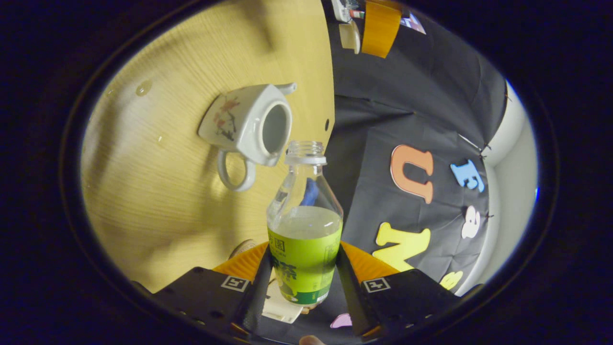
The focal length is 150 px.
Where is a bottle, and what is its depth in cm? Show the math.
Pixel: (305, 211)
Edge pixels: (267, 224), (342, 224)
Size in the image = 342 - 267 = 75 px
Real size: about 5.3 cm
Depth = focal length * real size / size in the image = 150 * 5.3 / 75 = 10.6 cm
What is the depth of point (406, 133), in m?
0.76
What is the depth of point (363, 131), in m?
0.78
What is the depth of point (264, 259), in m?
0.10
